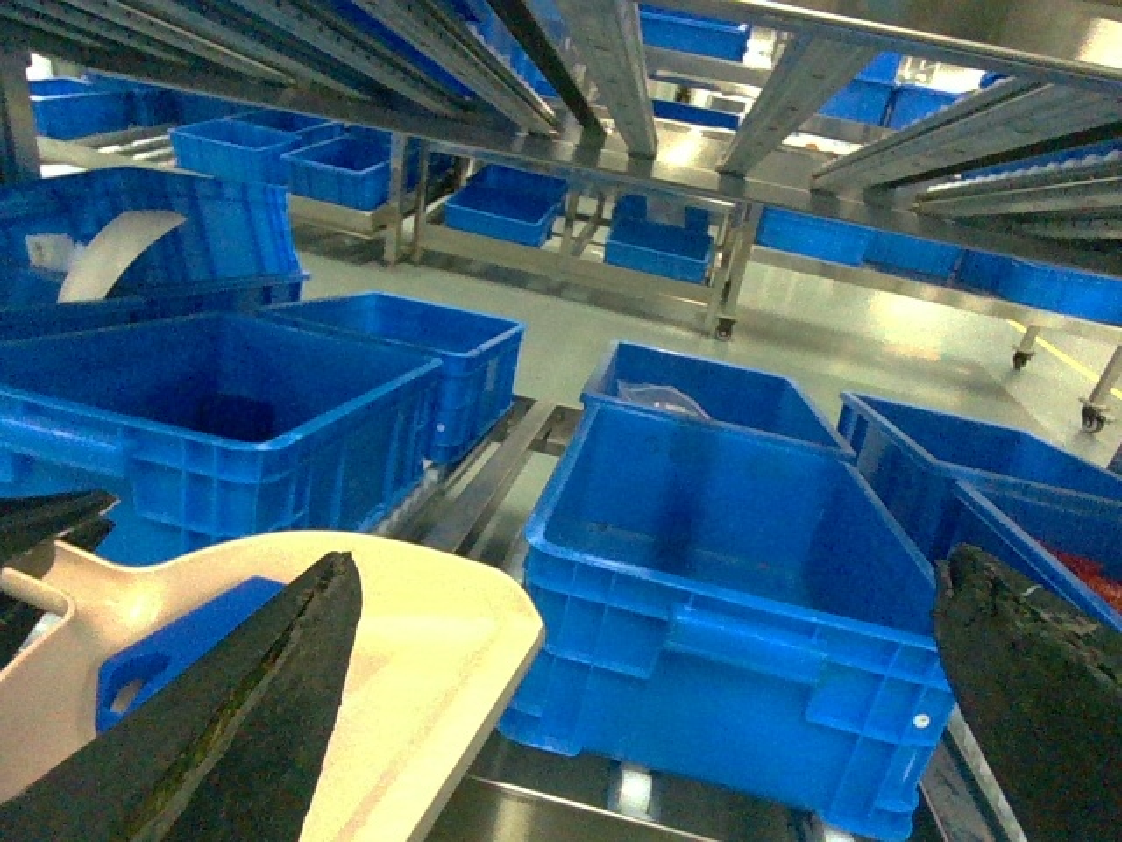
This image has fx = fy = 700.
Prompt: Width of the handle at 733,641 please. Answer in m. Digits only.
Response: 0.030

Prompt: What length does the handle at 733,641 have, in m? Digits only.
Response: 0.102

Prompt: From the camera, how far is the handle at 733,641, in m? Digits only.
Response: 0.457

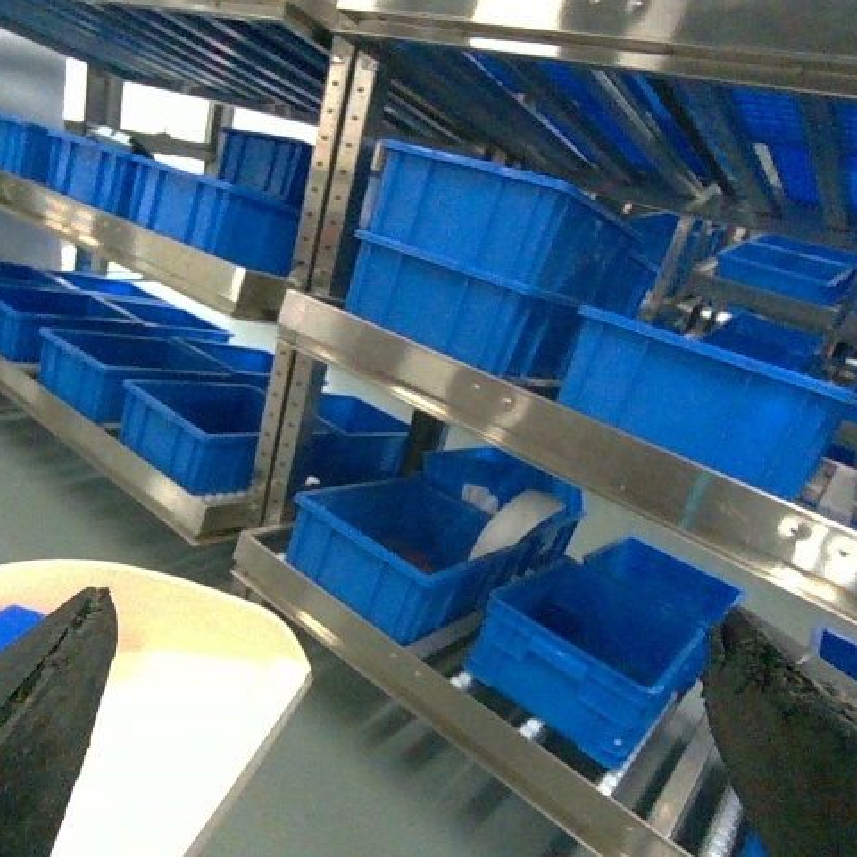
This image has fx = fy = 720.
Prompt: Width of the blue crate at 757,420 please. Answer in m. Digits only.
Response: 0.154

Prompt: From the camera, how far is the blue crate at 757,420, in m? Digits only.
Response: 0.917

